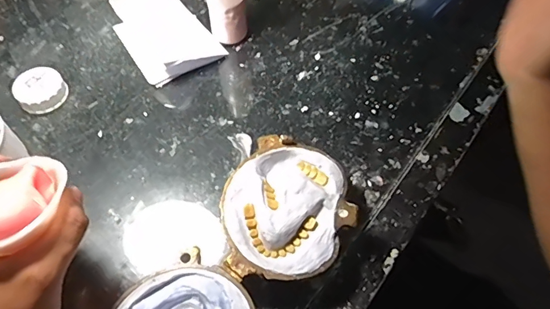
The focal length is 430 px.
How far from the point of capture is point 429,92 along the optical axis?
0.415 m

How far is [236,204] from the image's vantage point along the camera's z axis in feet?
1.031

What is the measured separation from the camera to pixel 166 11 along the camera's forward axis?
1.546ft

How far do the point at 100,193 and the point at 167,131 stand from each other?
0.259 ft

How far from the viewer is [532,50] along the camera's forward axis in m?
0.290

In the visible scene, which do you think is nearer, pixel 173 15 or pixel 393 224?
pixel 393 224

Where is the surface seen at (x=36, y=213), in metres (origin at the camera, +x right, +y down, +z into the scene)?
(-0.131, 0.032, 0.235)

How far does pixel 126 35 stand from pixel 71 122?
0.376 ft

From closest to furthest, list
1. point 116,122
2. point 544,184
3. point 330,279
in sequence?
point 330,279 → point 544,184 → point 116,122

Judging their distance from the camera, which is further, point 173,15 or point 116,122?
point 173,15

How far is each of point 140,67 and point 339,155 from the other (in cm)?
21.7

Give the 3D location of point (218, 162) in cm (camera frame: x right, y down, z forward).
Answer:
(-4.9, 0.7, 37.2)

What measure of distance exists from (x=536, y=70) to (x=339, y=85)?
0.170 meters

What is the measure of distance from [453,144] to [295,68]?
0.166 m

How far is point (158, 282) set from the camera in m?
0.287

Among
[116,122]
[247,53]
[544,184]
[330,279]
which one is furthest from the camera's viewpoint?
[247,53]

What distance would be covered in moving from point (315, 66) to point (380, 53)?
7.0 cm

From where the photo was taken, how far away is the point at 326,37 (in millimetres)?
457

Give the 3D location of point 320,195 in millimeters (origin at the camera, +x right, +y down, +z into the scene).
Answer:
(33, 30, 312)

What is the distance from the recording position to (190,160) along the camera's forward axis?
0.374 metres

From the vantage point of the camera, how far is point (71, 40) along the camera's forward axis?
458 mm

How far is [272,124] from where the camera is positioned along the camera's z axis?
0.393 m
